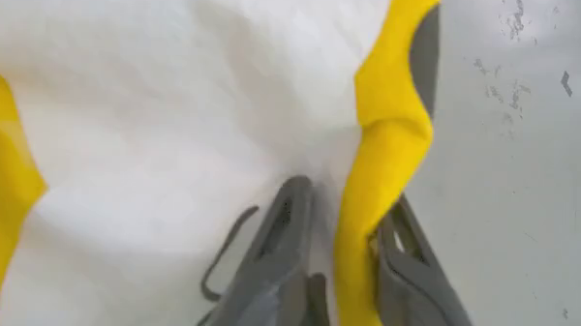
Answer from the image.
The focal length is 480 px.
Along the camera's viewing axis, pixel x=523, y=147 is 36.6 in out.
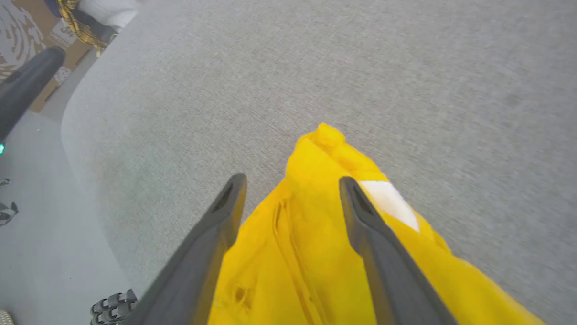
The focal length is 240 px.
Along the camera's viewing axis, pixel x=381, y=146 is 6.3 in out.
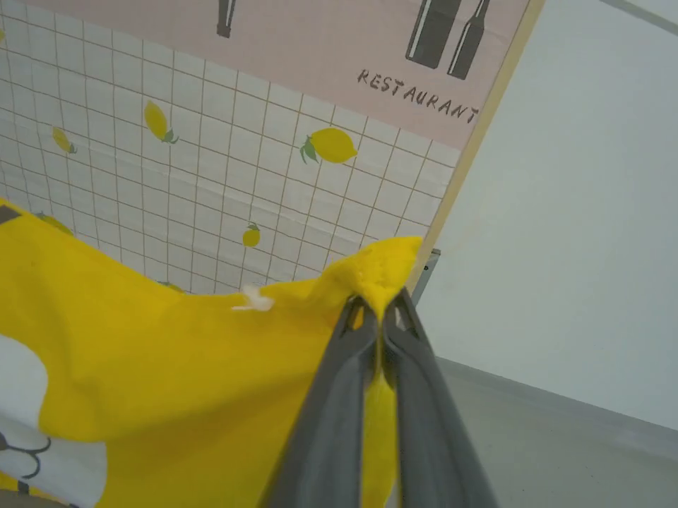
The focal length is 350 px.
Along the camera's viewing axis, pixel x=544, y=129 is 23.1 in out.
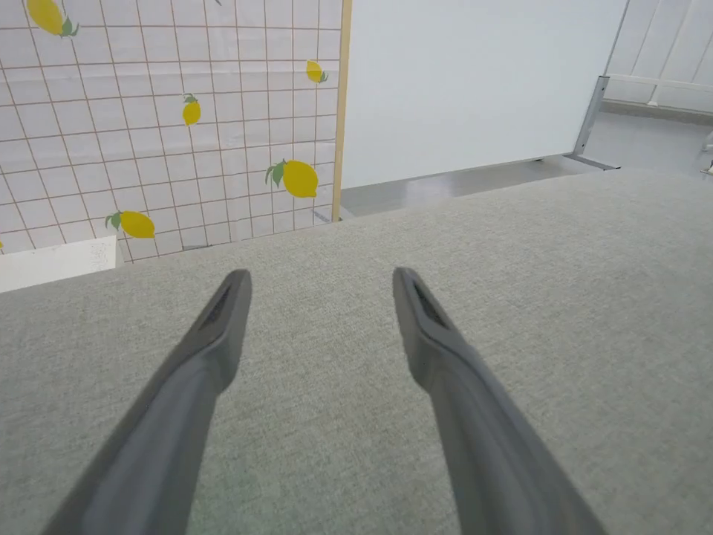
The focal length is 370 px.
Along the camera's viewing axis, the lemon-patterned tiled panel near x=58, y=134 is 19.2 in out.
